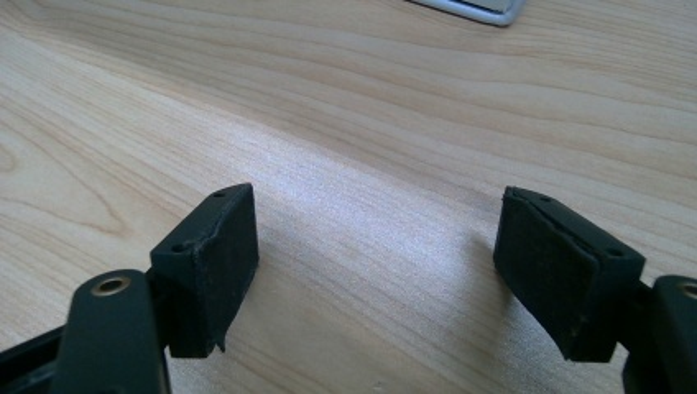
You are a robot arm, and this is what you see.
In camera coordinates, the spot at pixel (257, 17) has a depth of 6.1 in.
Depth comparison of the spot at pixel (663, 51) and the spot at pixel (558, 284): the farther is the spot at pixel (663, 51).
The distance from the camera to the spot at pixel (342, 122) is 5.1 in.
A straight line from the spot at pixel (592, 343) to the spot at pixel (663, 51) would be 5.8 in long.
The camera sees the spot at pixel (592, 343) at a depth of 2.6 in.
